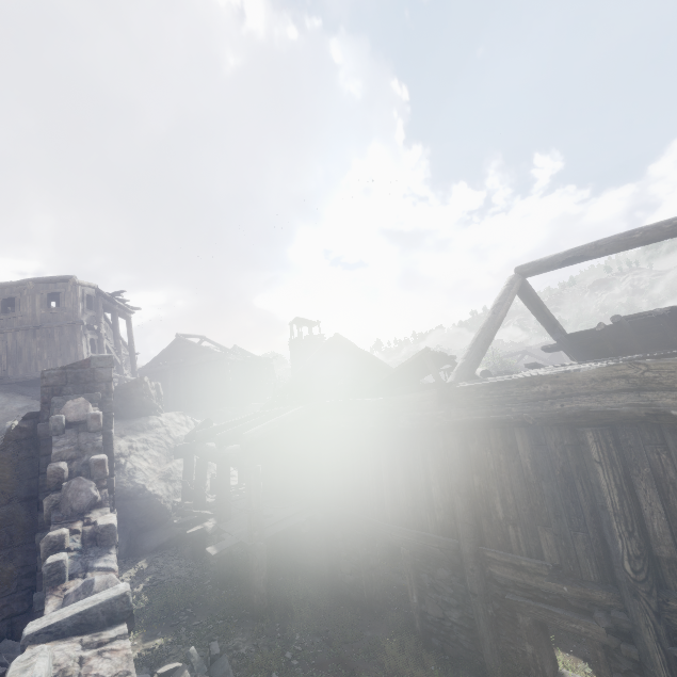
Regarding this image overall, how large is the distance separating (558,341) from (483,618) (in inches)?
344

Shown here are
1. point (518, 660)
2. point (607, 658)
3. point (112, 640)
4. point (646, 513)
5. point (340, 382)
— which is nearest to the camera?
point (112, 640)

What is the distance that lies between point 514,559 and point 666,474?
268cm

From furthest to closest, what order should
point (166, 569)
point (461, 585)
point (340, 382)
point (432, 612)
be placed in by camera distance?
point (166, 569)
point (340, 382)
point (432, 612)
point (461, 585)

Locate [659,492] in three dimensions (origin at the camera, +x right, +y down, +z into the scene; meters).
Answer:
(4.14, 1.99, 4.40)

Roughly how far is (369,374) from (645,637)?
14479 millimetres

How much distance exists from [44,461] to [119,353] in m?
19.7

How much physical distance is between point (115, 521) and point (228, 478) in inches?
234

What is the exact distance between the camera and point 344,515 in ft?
29.9

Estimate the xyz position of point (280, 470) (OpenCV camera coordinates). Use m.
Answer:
(-1.99, 4.61, 11.79)

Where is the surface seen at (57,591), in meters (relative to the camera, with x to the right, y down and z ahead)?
(-3.33, 3.00, 4.02)

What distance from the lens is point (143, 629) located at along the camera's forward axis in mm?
8071

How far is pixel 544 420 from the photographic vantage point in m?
5.41

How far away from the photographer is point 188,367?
3593 centimetres

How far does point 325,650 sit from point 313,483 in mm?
3930

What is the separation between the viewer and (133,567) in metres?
11.5

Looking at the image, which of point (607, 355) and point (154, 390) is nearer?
point (607, 355)

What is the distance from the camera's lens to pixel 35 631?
3.04 m

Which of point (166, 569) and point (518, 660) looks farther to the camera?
point (166, 569)

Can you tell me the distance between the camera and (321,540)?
9.84m

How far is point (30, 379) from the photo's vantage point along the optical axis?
19.0 metres

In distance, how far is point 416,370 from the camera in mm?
9327
